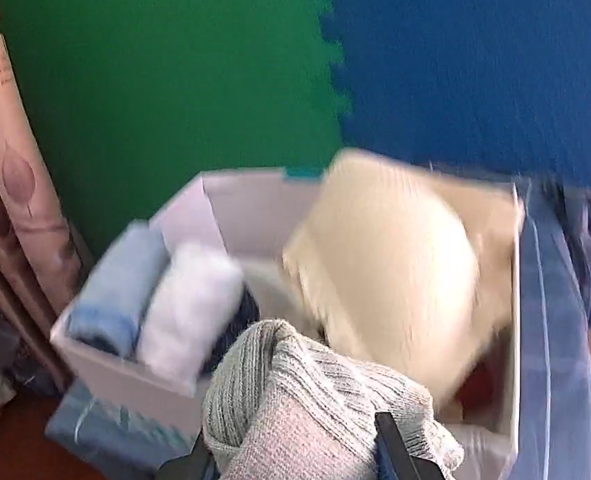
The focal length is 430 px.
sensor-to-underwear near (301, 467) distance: 8 centimetres
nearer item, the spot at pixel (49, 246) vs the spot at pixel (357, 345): the spot at pixel (357, 345)
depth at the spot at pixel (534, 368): 29 centimetres
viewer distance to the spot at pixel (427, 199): 25 centimetres
